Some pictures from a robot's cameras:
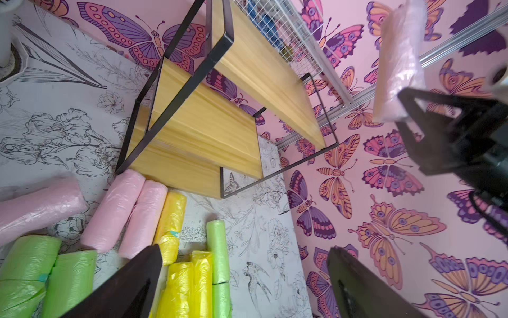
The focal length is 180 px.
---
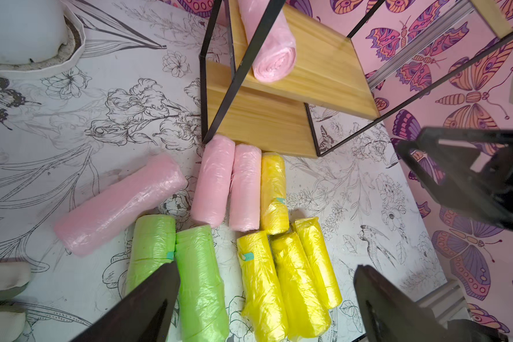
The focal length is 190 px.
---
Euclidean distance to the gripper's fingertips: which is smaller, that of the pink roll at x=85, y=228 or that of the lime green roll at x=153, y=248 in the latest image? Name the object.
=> The lime green roll.
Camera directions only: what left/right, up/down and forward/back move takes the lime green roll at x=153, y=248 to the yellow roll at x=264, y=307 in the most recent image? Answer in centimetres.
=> Right: 13.0 centimeters, then down: 9.1 centimeters, then forward: 3.8 centimeters.
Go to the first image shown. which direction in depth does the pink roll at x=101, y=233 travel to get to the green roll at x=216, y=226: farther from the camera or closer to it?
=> Farther.
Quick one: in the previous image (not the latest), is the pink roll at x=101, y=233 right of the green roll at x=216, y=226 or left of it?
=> Left.
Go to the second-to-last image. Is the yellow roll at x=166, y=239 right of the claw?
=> No.
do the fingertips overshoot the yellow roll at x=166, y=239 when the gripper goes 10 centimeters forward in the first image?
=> No.
